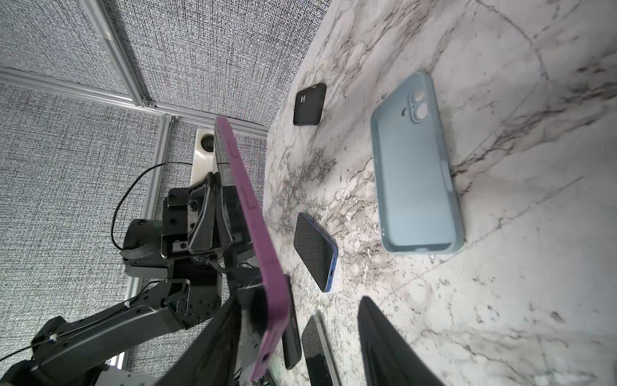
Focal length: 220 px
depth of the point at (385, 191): 22.8 centimeters
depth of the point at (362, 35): 30.4 centimeters
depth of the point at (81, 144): 72.2 centimeters
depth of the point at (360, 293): 24.8 centimeters
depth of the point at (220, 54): 61.5 centimeters
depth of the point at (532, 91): 12.6 centimeters
